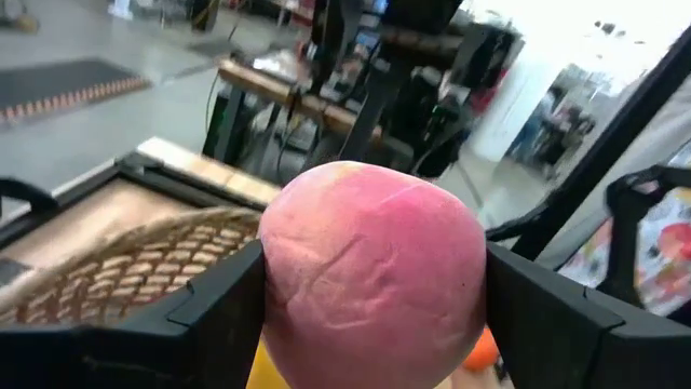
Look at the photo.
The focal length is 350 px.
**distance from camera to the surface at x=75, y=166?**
191 cm.

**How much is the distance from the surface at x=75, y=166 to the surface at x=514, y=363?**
241 cm.

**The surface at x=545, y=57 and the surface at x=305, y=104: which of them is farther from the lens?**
The surface at x=545, y=57.

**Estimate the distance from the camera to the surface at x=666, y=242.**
214 cm.

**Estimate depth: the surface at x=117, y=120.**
249 cm.

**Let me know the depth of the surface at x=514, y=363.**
8 cm.

